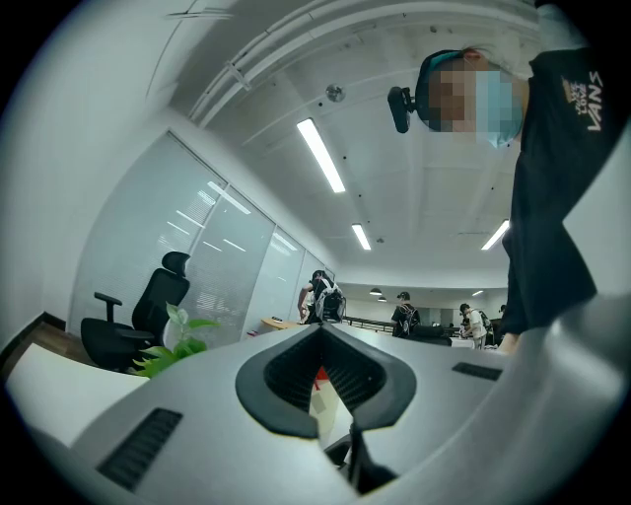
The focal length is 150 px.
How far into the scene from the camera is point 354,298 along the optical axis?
6.276m

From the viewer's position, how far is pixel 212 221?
168.9 cm

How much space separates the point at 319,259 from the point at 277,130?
124.52 inches

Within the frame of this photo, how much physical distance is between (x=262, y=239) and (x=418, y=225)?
3.974m

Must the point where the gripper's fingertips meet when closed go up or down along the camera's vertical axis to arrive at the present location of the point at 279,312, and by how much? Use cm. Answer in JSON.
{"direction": "down", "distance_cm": 114.4}

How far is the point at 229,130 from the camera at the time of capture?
5.654ft

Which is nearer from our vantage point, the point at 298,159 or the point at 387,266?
the point at 298,159

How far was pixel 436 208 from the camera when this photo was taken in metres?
2.972

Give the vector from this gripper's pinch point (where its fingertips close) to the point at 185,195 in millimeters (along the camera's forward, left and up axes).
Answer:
(1258, 1555, 697)

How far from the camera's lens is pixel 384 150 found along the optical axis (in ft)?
7.269

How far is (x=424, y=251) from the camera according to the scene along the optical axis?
174.51 inches

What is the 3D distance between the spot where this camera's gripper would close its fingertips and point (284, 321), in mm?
2816

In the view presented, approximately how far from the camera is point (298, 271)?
3.254 meters

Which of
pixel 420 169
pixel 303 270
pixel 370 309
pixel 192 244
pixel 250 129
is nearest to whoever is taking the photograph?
pixel 192 244

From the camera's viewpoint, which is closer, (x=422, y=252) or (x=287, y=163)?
(x=287, y=163)

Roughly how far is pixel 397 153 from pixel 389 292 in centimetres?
486.5

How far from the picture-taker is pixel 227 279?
73.42 inches

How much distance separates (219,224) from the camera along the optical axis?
177.6cm

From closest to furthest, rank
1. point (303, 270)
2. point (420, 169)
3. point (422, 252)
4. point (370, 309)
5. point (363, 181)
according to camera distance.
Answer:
point (420, 169) < point (363, 181) < point (303, 270) < point (422, 252) < point (370, 309)

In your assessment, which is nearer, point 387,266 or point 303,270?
point 303,270

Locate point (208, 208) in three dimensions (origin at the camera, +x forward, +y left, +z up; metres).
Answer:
(1.631, 1.389, 0.533)

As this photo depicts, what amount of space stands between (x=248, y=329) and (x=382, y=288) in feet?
15.655

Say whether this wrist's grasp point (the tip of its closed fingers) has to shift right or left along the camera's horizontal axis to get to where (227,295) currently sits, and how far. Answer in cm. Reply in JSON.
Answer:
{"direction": "left", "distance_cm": 125.7}

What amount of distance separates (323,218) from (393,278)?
303.0 centimetres

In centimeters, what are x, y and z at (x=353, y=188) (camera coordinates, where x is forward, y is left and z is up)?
(317.6, -82.7, 138.6)

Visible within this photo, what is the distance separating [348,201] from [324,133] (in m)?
1.629

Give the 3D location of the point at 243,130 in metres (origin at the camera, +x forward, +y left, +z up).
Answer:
(1.931, 1.225, 1.987)
